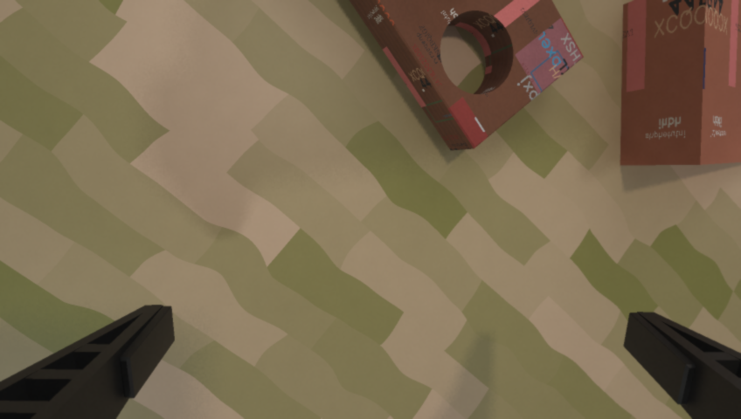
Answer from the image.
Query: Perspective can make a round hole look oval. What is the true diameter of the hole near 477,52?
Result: 0.026 m
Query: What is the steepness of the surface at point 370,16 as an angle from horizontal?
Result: 90 degrees
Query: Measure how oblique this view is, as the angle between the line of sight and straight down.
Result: 18 degrees
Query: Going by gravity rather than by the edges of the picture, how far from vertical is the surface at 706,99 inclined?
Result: 67 degrees
